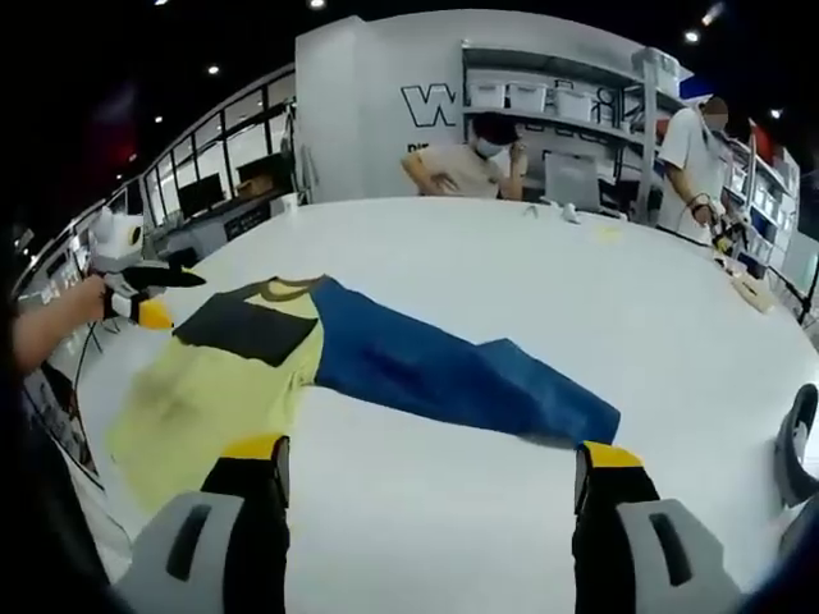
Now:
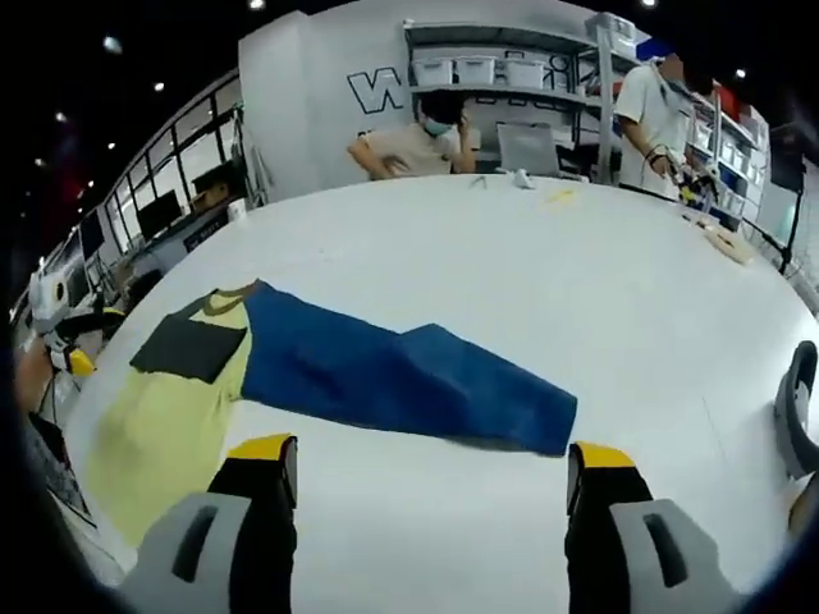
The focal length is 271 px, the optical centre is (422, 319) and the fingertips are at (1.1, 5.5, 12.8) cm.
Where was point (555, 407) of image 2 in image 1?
[604, 417]
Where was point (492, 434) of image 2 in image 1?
[554, 434]
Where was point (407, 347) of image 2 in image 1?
[485, 357]
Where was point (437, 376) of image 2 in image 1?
[512, 383]
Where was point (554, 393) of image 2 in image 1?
[603, 406]
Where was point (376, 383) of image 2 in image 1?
[455, 384]
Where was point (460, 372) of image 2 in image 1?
[529, 382]
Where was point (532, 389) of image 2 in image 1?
[585, 401]
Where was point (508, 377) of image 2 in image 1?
[567, 390]
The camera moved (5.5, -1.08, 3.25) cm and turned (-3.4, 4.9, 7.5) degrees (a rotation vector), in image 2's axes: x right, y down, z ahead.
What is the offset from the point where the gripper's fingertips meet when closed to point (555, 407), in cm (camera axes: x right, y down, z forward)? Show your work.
Match in image 1: (604, 417)
Lens distortion: too large to triangulate
Depth ≈ 17.8 cm
Right of the camera ≈ 10.0 cm
Down from the camera ≈ 6.6 cm
From the fingertips = (right, down, depth) − fingertips = (10.0, 6.6, 17.8) − (1.1, 5.5, 12.8) = (8.9, 1.1, 5.0) cm
Would closing now pinch that exact spot? no
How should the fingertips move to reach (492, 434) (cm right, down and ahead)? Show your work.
Match in image 1: (554, 434)
Lens distortion: too large to triangulate
Depth ≈ 17.3 cm
Right of the camera ≈ 4.8 cm
Down from the camera ≈ 8.0 cm
From the fingertips = (right, down, depth) − fingertips = (4.8, 8.0, 17.3) − (1.1, 5.5, 12.8) = (3.7, 2.5, 4.5) cm
Would closing now pinch that exact spot? no
